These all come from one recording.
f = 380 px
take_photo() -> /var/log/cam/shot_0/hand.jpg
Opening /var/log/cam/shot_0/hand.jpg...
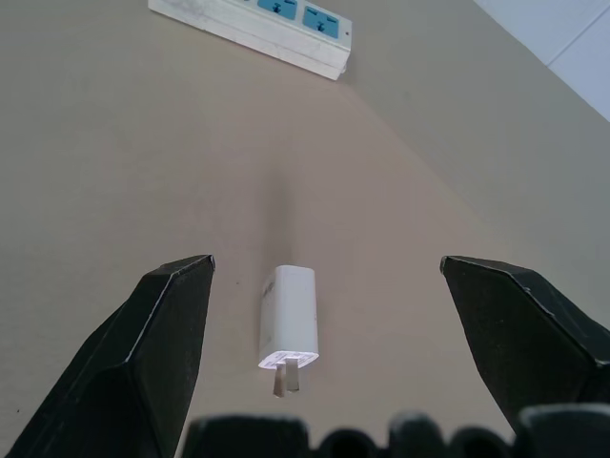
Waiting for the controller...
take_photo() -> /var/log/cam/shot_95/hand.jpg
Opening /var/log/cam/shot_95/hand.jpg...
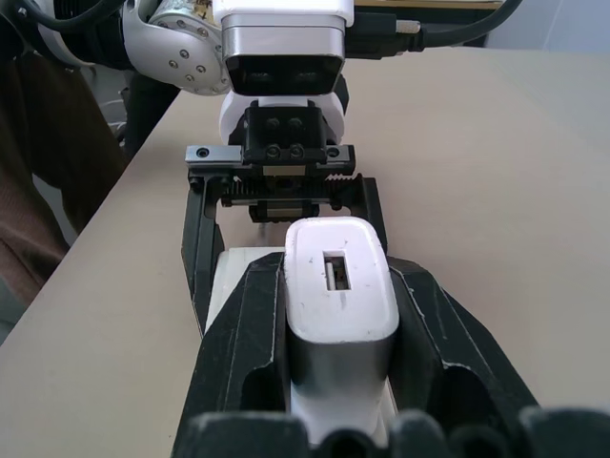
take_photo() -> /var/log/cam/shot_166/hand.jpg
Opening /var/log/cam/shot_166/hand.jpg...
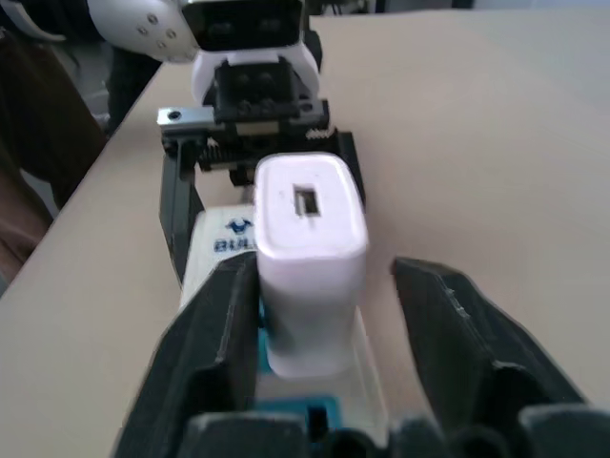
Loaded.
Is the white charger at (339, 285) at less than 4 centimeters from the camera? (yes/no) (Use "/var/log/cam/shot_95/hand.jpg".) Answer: no
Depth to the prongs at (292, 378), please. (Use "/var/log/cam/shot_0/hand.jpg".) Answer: 20 centimeters
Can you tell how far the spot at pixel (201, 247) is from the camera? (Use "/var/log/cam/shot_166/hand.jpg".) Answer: 14 centimeters
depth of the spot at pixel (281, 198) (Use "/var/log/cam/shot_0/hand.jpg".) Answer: 27 centimeters
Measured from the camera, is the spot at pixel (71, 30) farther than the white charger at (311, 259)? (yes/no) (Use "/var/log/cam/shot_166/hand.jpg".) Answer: yes
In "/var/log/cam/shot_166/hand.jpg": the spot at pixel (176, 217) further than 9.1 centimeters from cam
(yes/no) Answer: yes
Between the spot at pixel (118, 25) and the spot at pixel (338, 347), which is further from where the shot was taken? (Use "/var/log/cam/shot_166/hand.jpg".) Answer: the spot at pixel (118, 25)
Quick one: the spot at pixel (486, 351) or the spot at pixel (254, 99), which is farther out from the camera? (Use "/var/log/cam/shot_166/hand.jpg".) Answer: the spot at pixel (254, 99)
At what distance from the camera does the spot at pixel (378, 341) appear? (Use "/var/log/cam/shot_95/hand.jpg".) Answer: 7 centimeters
